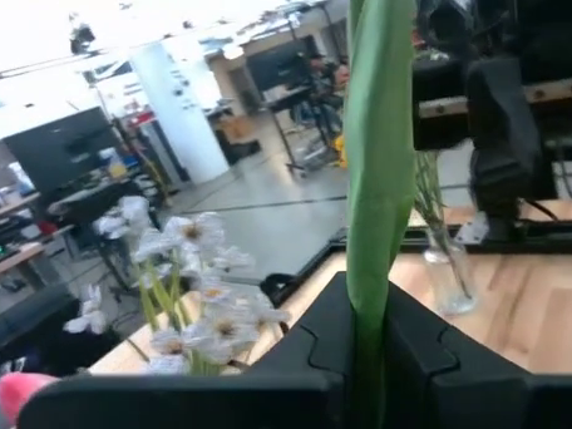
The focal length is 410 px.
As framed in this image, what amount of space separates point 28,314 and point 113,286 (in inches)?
32.24

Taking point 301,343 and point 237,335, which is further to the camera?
point 237,335

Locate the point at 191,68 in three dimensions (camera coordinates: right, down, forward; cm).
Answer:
(-111.1, -173.6, 496.2)

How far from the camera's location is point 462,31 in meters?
0.25

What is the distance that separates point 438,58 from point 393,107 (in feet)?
0.66

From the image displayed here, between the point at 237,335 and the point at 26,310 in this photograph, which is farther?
the point at 26,310

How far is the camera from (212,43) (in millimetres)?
4930

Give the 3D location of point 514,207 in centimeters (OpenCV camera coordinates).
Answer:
(35.8, -1.1, 60.4)

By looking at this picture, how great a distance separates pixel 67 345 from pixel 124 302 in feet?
1.54

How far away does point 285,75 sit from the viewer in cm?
438.3

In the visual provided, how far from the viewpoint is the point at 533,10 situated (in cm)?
21.7

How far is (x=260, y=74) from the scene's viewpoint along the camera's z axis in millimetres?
4373

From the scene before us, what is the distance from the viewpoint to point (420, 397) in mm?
59

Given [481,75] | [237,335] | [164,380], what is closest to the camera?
[164,380]

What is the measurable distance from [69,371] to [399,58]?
2.91 m

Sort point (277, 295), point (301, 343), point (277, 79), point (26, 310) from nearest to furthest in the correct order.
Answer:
point (301, 343) → point (277, 295) → point (26, 310) → point (277, 79)

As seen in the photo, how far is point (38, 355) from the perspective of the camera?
2.40 meters

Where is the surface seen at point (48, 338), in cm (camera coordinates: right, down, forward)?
(-134.5, 70.5, 241.7)

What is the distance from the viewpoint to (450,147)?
27.1 cm

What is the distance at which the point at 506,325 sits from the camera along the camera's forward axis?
0.50 m

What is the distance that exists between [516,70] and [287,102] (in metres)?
4.41

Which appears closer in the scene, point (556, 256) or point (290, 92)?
point (556, 256)
